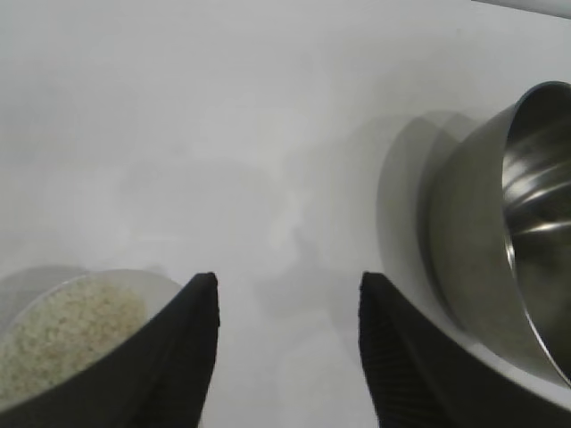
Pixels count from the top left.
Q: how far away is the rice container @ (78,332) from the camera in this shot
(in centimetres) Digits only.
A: 16.0
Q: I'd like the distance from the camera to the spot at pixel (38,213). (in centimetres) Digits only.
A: 20.7
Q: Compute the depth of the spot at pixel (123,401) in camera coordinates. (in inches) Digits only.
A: 2.6
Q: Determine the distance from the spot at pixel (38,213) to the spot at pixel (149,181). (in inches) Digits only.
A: 2.1
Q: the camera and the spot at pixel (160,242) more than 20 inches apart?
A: No
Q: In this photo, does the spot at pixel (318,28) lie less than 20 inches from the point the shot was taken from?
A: Yes
